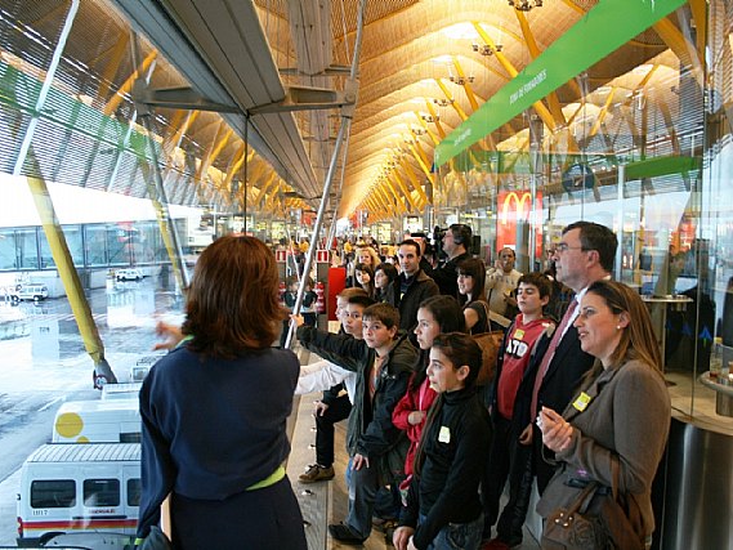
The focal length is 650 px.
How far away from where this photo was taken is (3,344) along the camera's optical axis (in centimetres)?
165

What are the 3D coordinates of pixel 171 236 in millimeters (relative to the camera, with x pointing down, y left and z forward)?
(-178, 895, 2982)

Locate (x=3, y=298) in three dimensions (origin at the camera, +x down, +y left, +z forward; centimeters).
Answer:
(6, 92, 163)

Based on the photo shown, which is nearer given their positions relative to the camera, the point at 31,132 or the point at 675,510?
the point at 31,132

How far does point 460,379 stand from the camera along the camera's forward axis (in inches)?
107

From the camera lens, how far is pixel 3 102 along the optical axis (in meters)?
1.46

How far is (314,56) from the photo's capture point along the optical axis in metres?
4.00

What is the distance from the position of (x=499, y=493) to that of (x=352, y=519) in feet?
2.67

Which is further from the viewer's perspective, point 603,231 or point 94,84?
point 603,231

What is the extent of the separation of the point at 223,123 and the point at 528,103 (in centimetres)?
543

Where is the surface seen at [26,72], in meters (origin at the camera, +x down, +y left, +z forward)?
(-0.49, 0.83, 1.58)

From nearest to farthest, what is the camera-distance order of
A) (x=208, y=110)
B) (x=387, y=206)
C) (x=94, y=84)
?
1. (x=94, y=84)
2. (x=208, y=110)
3. (x=387, y=206)

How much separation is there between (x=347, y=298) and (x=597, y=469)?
2.20 metres

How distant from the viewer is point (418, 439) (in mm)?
3152

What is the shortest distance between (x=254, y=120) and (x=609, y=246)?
2.03m

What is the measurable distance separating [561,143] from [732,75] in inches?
160

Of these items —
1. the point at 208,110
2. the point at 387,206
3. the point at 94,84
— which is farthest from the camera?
the point at 387,206

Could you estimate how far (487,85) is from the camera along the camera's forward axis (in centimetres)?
2242

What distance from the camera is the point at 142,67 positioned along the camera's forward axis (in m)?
2.47

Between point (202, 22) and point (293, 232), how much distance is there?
14.5 metres

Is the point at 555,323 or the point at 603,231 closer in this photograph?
the point at 603,231

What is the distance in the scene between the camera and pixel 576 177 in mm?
6683

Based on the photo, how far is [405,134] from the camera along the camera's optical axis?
37642mm
